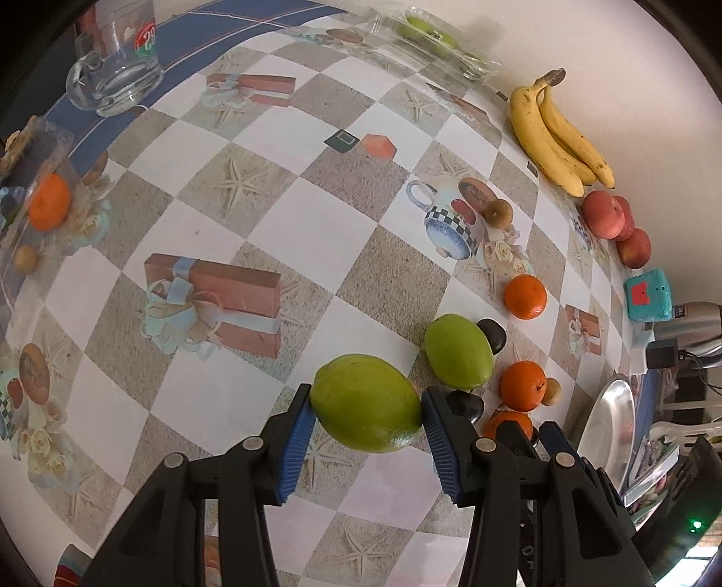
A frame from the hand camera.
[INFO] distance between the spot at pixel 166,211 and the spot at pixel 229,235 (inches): 2
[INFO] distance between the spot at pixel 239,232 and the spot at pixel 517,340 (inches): 9
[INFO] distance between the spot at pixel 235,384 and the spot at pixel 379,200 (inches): 6
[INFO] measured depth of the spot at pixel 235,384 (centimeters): 14
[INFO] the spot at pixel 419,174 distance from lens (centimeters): 20
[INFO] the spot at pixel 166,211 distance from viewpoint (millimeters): 140
